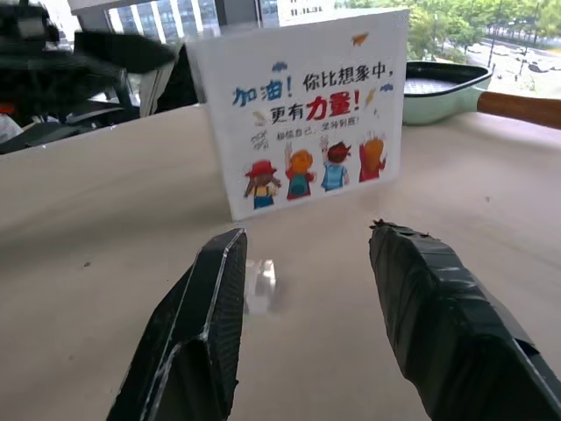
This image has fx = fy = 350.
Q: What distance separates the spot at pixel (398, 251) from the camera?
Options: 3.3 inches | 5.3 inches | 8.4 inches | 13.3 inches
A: 3.3 inches
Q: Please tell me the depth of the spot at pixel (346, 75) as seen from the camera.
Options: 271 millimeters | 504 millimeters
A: 271 millimeters
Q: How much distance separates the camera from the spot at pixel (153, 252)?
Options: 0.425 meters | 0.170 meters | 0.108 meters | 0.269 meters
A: 0.269 meters
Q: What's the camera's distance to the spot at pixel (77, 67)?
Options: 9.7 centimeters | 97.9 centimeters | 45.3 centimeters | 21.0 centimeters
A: 21.0 centimeters
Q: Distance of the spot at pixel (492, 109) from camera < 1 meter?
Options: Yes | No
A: Yes
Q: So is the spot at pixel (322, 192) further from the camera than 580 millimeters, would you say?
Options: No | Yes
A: No
